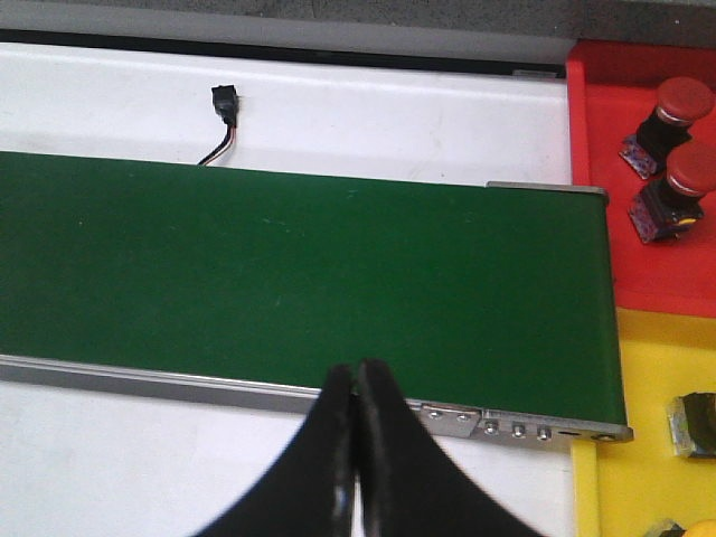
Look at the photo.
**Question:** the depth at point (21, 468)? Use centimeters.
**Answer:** 36.8

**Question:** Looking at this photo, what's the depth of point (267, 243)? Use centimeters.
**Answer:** 36.0

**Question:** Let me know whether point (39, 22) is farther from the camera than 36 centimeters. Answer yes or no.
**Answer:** yes

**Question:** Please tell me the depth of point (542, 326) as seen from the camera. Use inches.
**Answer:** 12.8

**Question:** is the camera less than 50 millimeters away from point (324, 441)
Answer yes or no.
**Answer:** no

